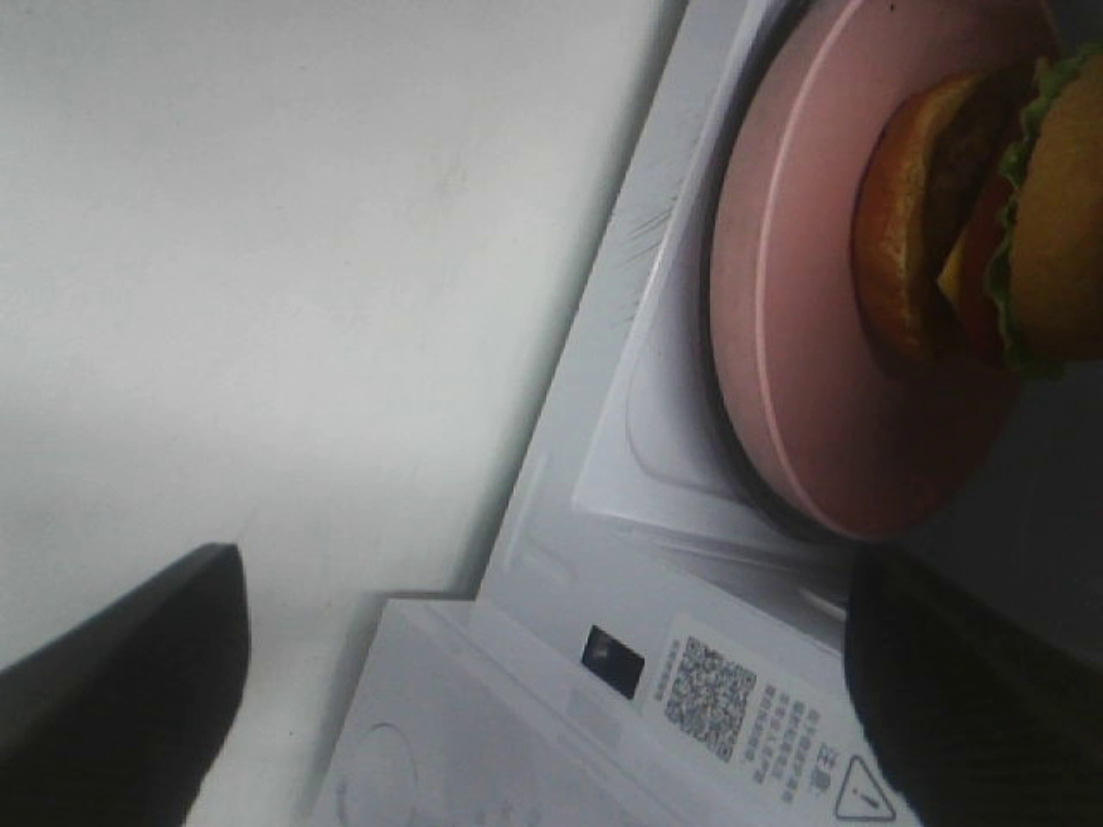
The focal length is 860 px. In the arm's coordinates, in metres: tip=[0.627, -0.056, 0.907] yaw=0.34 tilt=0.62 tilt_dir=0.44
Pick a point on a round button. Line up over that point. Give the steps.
Round button: pixel (376, 788)
Spot straight below the gripper: (216, 351)
Error right in the image ≈ 0.023 m
Error up in the image ≈ -0.130 m
Image right, in the arm's axes = (cos(yaw), sin(yaw)) = (cos(0.34), sin(0.34)) = (0.943, 0.333)
Image up, in the arm's axes = (-sin(yaw), cos(yaw)) = (-0.333, 0.943)
Move = error right · image right + error up · image up = 0.023 · (0.943, 0.333) + (-0.130) · (-0.333, 0.943) = (0.065, -0.115) m
Target = tip + move = (0.627, -0.056) + (0.065, -0.115) = (0.692, -0.171) m
Length of the move = √(0.065² + (-0.115)²) = 0.132 m
Already lined up (within 0.02 m)? 0.132 ≥ 0.02, so no
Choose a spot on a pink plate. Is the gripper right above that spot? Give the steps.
Pink plate: pixel (867, 440)
Spot straight below the gripper: (216, 351)
Error right in the image ≈ 0.224 m
Error up in the image ≈ -0.056 m
Image right, in the arm's axes = (cos(yaw), sin(yaw)) = (cos(0.34), sin(0.34)) = (0.943, 0.333)
Image up, in the arm's axes = (-sin(yaw), cos(yaw)) = (-0.333, 0.943)
Move = error right · image right + error up · image up = 0.224 · (0.943, 0.333) + (-0.056) · (-0.333, 0.943) = (0.230, 0.022) m
Target = tip + move = (0.627, -0.056) + (0.230, 0.022) = (0.857, -0.034) m
Length of the move = √(0.230² + 0.022²) = 0.231 m
Lined up (within 0.02 m)? 0.231 ≥ 0.02, so no
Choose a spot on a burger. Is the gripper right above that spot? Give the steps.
Burger: pixel (978, 214)
Spot straight below the gripper: (216, 351)
Error right in the image ≈ 0.217 m
Error up in the image ≈ 0.035 m
Image right, in the arm's axes = (cos(yaw), sin(yaw)) = (cos(0.34), sin(0.34)) = (0.943, 0.333)
Image up, in the arm's axes = (-sin(yaw), cos(yaw)) = (-0.333, 0.943)
Move = error right · image right + error up · image up = 0.217 · (0.943, 0.333) + 0.035 · (-0.333, 0.943) = (0.193, 0.105) m
Target = tip + move = (0.627, -0.056) + (0.193, 0.105) = (0.820, 0.049) m
Length of the move = √(0.193² + 0.105²) = 0.220 m
Lined up (within 0.02 m)? 0.220 ≥ 0.02, so no
